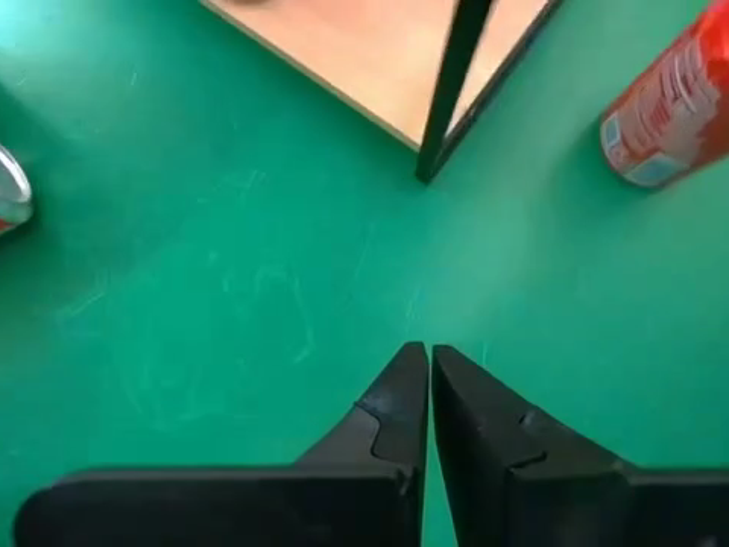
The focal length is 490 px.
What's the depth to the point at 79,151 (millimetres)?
roughly 303 millimetres
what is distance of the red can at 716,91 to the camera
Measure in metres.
roughly 0.203 metres
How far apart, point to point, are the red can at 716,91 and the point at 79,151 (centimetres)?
roughly 33.7 centimetres
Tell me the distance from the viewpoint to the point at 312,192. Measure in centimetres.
roughly 30.0 centimetres
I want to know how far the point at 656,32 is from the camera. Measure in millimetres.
roughly 312 millimetres
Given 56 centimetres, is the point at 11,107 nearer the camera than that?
yes
